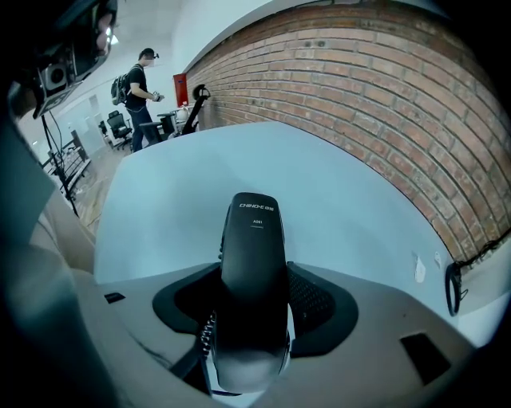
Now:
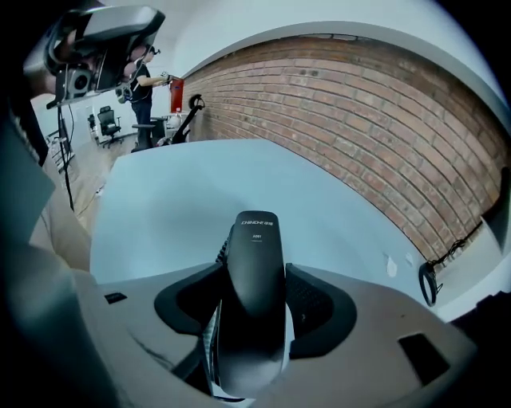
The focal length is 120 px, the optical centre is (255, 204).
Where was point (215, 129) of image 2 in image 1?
[224, 117]
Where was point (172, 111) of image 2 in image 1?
[179, 105]
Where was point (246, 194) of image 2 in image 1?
[252, 182]
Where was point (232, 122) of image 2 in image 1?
[240, 107]
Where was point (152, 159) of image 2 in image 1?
[156, 155]
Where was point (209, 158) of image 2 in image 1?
[213, 147]
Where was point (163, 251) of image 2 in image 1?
[161, 252]
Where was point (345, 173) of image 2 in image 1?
[368, 154]
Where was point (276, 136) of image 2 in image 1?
[288, 117]
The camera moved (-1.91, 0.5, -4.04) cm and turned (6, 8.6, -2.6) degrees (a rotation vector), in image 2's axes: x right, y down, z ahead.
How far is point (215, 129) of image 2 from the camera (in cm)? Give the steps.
In image 1: (224, 117)
Lens distortion: too large to triangulate
Depth ~ 120.5 cm
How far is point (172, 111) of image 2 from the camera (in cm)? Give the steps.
In image 1: (179, 105)
Lens distortion: too large to triangulate
Depth ~ 140.0 cm
